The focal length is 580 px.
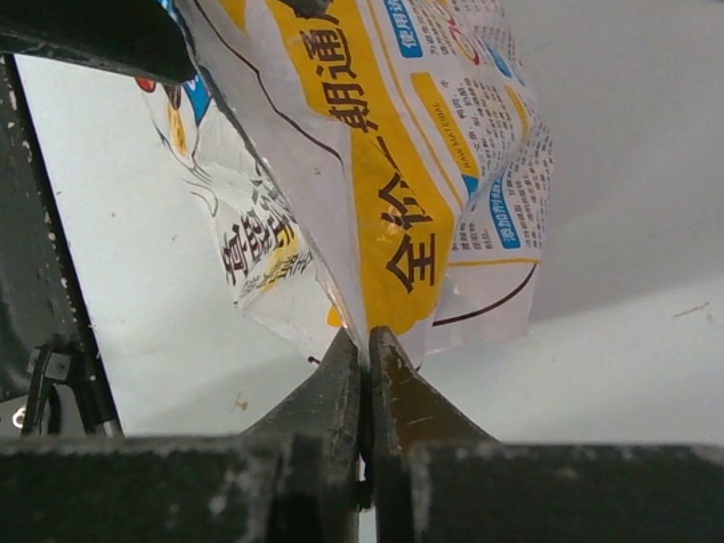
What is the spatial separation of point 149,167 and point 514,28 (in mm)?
268

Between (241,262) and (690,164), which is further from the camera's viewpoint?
(690,164)

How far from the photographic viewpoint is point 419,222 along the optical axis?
0.496ft

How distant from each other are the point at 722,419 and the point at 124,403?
0.397 m

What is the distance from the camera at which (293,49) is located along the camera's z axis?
0.148 metres

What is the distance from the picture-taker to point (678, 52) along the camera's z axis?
0.387m

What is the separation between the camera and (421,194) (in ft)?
0.507

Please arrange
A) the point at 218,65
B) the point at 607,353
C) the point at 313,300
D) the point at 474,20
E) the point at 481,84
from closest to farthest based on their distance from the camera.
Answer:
1. the point at 218,65
2. the point at 313,300
3. the point at 481,84
4. the point at 474,20
5. the point at 607,353

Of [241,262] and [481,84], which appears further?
[241,262]

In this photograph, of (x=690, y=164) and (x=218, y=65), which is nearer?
(x=218, y=65)

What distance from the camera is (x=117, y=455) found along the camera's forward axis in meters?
0.035

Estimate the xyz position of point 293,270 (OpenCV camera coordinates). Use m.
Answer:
(-0.022, 0.000, 0.182)

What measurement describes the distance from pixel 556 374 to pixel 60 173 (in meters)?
0.363

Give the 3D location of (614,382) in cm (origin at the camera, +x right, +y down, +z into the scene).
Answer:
(16.7, 7.3, 37.6)

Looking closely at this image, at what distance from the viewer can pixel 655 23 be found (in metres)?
0.388

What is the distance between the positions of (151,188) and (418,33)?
263 mm

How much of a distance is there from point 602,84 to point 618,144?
0.140 feet

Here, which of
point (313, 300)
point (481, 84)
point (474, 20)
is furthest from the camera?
point (474, 20)

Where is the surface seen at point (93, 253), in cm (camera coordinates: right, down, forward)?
(-18.2, -1.2, 39.0)

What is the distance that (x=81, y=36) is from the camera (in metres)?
0.112

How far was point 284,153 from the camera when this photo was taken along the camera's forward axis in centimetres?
13.1

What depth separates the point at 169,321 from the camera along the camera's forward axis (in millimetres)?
386
